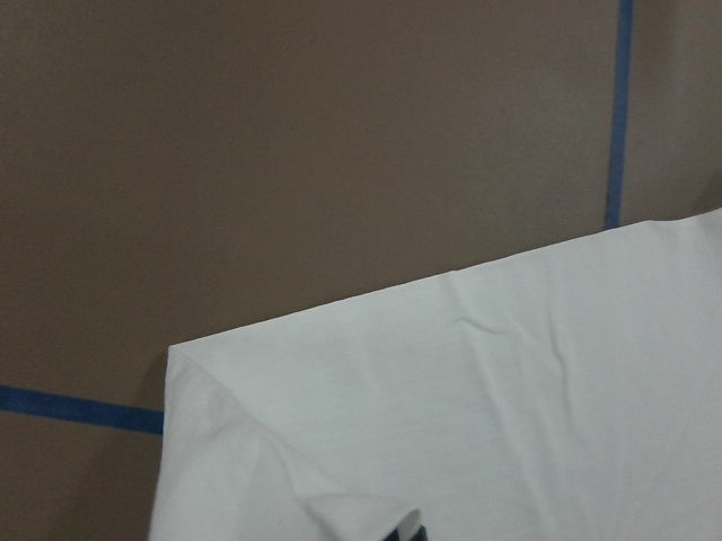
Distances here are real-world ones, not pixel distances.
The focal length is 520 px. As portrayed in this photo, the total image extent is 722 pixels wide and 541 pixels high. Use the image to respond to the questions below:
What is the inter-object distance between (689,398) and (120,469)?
1.031 feet

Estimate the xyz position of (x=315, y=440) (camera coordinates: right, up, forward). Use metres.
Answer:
(-0.022, -0.078, 0.245)

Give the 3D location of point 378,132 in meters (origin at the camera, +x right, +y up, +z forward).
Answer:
(0.009, 0.075, 0.279)

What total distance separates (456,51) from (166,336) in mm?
221

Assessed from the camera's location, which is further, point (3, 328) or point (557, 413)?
point (557, 413)

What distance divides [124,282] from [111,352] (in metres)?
0.031

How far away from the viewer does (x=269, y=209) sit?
254 millimetres

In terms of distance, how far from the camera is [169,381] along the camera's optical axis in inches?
9.02

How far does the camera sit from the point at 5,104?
0.725ft

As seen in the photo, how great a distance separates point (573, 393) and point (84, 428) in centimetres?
24.6

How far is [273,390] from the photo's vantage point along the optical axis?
0.243m

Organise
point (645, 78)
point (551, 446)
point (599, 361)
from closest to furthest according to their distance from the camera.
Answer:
point (551, 446)
point (599, 361)
point (645, 78)

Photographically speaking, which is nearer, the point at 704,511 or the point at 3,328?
the point at 3,328

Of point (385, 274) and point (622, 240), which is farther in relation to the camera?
point (622, 240)

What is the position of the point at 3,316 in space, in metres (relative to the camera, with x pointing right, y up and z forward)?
(-0.148, -0.018, 0.217)

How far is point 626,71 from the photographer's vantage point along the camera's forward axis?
341mm

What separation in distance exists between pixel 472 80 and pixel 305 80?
0.099m

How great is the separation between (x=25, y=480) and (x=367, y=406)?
14.8cm

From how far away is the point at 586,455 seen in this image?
28.7 cm

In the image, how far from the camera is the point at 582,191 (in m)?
0.319

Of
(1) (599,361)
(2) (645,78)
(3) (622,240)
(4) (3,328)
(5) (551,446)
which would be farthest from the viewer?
(2) (645,78)

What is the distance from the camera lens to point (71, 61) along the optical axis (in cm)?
23.1

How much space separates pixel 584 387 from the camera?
0.295 metres
